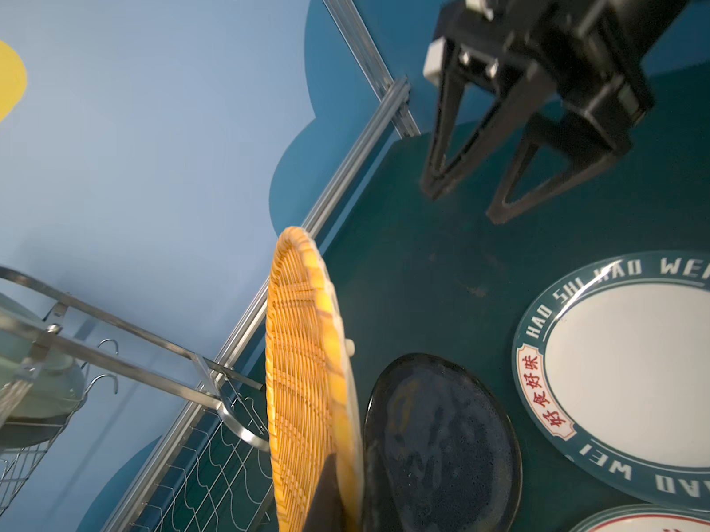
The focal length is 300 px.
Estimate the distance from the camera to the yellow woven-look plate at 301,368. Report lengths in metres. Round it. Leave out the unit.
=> 0.16
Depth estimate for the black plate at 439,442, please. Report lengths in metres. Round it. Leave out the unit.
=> 0.30
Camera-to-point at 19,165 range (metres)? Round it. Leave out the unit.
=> 0.39
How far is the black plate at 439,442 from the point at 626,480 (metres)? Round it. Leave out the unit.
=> 0.15
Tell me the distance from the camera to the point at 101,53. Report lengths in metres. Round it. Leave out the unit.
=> 0.43
